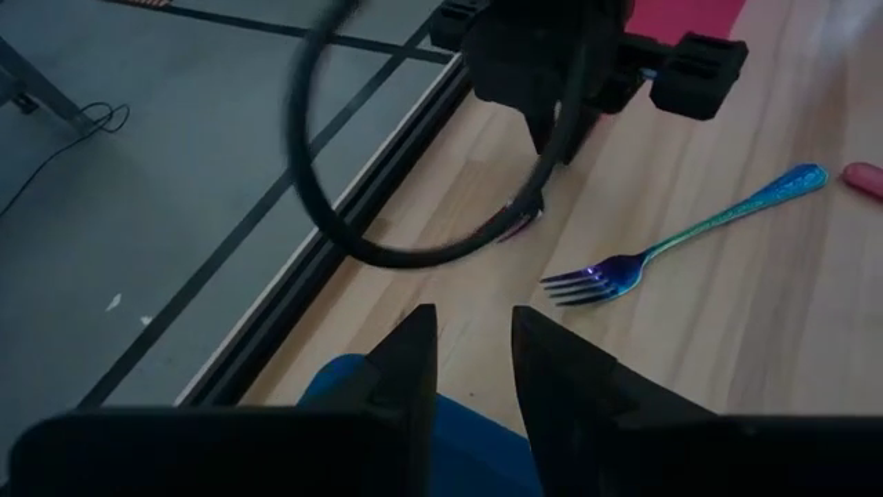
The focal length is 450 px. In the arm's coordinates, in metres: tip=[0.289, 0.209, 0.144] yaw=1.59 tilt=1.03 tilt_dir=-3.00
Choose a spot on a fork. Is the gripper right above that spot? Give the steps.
Fork: at (589, 285)
Going straight down, the gripper lands at: (516, 434)
Offset right in the image ≈ 0.049 m
Offset up in the image ≈ 0.099 m
Image right, in the arm's axes = (cos(yaw), sin(yaw)) = (cos(1.59), sin(1.59)) = (-0.019, 1.000)
Image up, in the arm's axes = (-sin(yaw), cos(yaw)) = (-1.000, -0.019)
Move = offset right × image right + offset up × image up = 0.049 × (-0.019, 1.000) + 0.099 × (-1.000, -0.019) = (-0.100, 0.047) m
Target = tip + move = (0.289, 0.209) + (-0.100, 0.047) = (0.189, 0.256) m
Length of the move = √((-0.100)² + 0.047²) = 0.110 m
Lined up (within 0.02 m)? 0.110 ≥ 0.02, so no
